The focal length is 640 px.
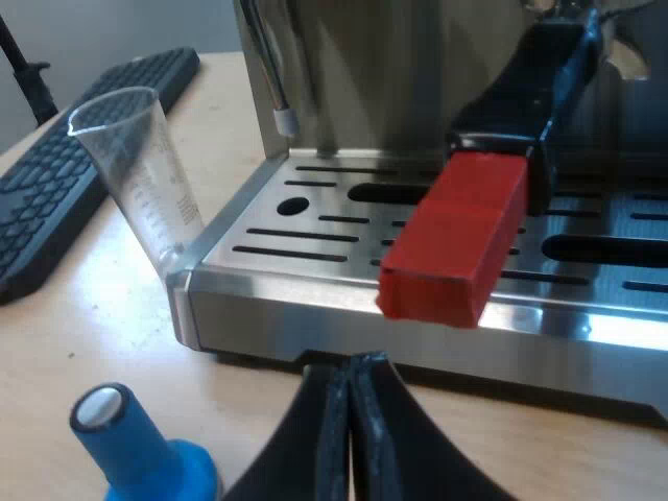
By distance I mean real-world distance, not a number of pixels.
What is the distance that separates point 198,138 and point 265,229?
0.281 m

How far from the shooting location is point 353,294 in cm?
29.1

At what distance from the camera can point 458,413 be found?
294 mm

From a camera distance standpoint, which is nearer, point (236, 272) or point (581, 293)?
point (581, 293)

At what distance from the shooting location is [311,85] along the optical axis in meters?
0.370

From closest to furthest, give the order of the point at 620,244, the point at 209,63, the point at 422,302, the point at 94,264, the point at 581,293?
1. the point at 422,302
2. the point at 581,293
3. the point at 620,244
4. the point at 94,264
5. the point at 209,63

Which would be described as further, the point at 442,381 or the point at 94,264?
the point at 94,264

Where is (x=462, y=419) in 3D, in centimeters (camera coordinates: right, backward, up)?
(5.4, -29.1, -7.1)

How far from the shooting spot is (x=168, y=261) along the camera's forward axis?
0.418 meters

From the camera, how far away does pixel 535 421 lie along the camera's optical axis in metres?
0.282

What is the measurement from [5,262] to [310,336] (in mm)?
268

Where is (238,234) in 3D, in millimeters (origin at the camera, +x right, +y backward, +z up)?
(-57, -345, 15)

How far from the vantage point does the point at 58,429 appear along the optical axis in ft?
1.117

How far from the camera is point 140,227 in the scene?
0.401 meters

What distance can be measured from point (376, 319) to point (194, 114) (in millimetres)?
427

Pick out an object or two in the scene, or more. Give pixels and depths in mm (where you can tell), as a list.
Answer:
- measuring glass (141,182)
- blue tamper (130,444): 250 mm

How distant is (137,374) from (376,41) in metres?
0.225

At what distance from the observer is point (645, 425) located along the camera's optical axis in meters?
0.269
